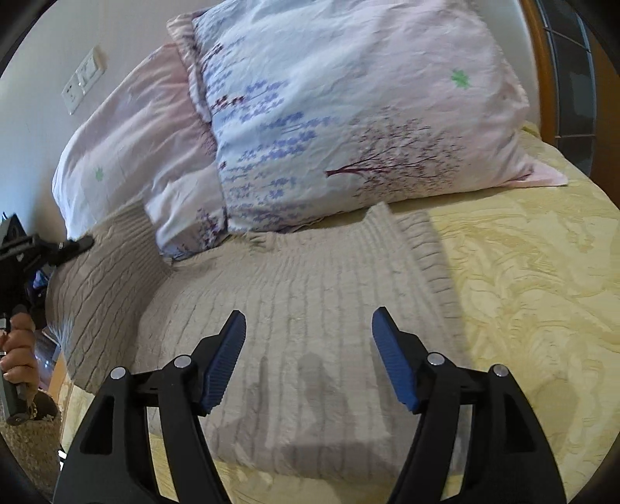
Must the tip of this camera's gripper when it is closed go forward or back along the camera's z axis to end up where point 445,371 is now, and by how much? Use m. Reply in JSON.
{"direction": "back", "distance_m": 0.063}

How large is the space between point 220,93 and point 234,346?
288 mm

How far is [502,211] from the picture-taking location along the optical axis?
19.1 centimetres

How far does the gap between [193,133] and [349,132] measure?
222mm

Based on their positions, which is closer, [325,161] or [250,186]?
[325,161]

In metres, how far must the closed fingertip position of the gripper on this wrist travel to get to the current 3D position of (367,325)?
0.048

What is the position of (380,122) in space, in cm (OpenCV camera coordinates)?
(6.7, -12.1, 19.3)

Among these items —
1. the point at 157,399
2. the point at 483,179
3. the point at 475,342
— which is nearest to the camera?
the point at 157,399

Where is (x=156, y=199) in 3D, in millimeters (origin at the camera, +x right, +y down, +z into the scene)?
(-234, -82, 306)

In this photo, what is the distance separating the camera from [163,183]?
300 millimetres

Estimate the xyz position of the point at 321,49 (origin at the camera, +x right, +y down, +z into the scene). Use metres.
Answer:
(0.012, -0.207, 0.178)

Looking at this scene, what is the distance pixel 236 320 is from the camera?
109 mm

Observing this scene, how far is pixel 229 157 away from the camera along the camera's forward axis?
26.2 centimetres

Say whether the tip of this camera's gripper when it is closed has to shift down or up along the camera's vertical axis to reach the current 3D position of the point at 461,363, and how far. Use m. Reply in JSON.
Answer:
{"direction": "down", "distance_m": 0.026}

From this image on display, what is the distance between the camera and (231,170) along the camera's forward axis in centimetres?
26.4

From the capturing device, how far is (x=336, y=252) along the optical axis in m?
0.222

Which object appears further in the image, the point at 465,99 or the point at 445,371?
the point at 465,99

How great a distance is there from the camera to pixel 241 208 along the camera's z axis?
0.898 feet

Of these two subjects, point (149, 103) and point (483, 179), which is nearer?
point (483, 179)

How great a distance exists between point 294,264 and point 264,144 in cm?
13.4

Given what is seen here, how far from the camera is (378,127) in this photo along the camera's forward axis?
196 millimetres

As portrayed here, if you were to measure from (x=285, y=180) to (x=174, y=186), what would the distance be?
0.182 metres

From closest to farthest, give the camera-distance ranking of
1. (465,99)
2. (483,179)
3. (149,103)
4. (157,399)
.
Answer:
(157,399), (465,99), (483,179), (149,103)

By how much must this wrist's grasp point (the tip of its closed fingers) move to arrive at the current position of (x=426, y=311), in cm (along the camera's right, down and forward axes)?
(7.5, 0.1, 0.8)

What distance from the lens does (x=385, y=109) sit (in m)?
0.186

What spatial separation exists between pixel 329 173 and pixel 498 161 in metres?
0.191

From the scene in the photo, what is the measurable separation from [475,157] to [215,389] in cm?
27.5
